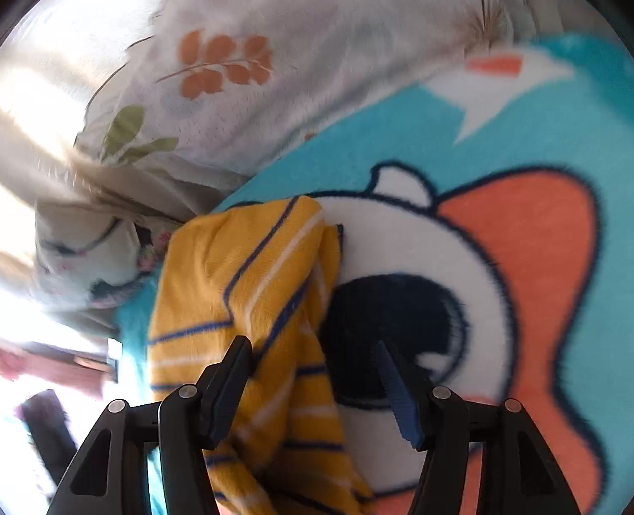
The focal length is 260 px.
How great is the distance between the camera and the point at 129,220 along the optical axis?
0.30m

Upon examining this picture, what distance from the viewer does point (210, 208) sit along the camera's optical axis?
1.202ft

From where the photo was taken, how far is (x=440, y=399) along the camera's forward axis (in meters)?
0.07

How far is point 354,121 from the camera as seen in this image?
0.21 m

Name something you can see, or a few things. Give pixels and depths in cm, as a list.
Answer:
- garment (242, 286): 13.8 cm
- leaf pillow (234, 76): 15.0 cm

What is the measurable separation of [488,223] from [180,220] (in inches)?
16.59

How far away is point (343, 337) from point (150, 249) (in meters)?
0.35

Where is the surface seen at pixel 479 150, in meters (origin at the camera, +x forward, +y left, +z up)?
(0.139, -0.110, 0.073)

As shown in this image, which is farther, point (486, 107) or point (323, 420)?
point (486, 107)

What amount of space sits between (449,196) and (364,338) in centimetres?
10.5

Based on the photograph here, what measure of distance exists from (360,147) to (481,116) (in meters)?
0.10

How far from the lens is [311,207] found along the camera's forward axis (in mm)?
158

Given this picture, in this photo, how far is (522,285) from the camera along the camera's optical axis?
0.10 m

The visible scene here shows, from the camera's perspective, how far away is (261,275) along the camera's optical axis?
13.8 cm

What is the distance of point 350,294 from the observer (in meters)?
0.17

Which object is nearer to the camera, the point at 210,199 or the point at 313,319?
the point at 313,319

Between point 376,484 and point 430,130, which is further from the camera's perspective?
point 430,130

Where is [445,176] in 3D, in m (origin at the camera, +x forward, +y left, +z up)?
(0.151, -0.085, 0.055)
